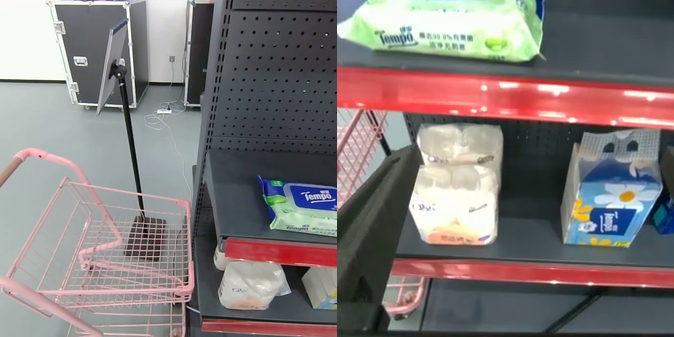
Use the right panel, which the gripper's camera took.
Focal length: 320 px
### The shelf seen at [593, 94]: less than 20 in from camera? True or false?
True.

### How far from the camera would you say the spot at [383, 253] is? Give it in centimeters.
9.4 cm.

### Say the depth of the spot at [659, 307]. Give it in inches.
37.5 in.

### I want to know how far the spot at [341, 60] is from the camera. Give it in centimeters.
32.1 cm.

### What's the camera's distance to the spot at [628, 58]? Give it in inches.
13.0 in.

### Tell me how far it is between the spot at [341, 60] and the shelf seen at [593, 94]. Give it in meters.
0.252 m.

